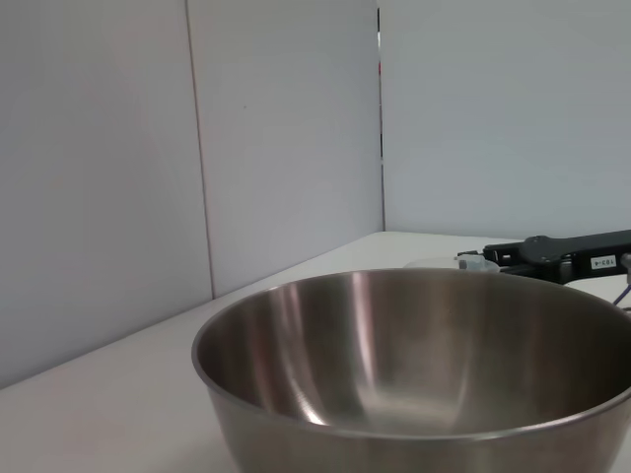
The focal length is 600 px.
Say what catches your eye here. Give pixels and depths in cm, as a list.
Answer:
- bowl [424, 374]: 39.4 cm

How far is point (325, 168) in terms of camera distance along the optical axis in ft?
2.740

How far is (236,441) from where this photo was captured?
260 mm

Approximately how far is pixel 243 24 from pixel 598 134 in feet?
1.534

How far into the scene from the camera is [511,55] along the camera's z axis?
0.819 m

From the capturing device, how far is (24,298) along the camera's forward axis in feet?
1.617

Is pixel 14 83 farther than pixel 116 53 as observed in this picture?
No

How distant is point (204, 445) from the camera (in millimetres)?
376

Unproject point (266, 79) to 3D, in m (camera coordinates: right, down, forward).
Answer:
(-0.050, -0.190, 0.713)

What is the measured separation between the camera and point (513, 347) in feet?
1.199

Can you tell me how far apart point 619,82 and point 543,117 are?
0.322 feet

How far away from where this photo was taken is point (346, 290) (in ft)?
1.317

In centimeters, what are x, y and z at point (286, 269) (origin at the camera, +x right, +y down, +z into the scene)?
(-2.9, 4.0, 78.1)

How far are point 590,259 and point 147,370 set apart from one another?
1.164 feet

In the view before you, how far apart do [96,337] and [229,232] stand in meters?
0.193

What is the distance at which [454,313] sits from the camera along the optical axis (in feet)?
1.290

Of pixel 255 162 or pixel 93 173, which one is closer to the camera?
pixel 93 173

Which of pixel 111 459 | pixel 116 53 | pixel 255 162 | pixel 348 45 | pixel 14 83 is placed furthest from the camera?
pixel 348 45
